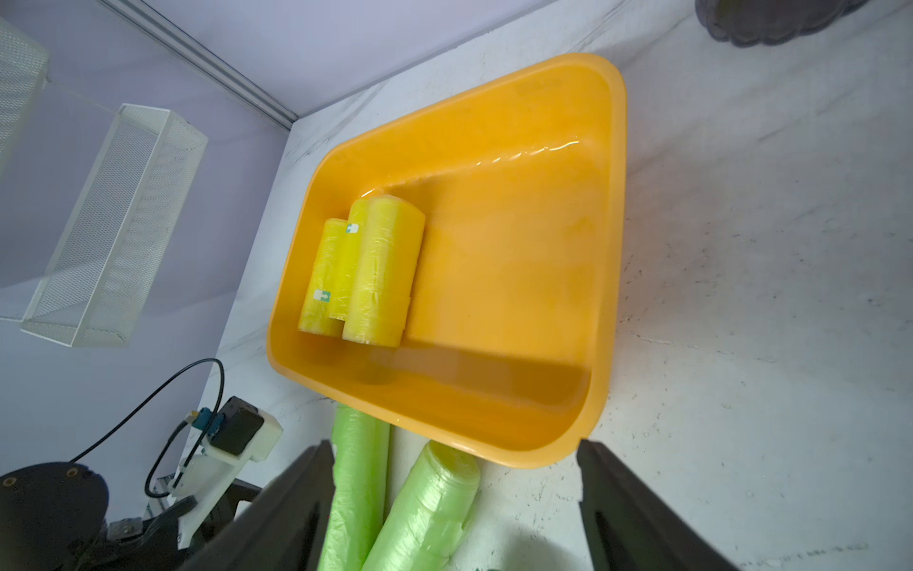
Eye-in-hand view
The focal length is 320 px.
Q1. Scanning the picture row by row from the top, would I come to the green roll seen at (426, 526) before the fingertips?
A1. No.

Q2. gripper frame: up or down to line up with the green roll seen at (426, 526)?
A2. Down.

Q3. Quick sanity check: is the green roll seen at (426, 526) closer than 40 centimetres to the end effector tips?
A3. Yes.

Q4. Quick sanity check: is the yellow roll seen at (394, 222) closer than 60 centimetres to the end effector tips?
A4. Yes.

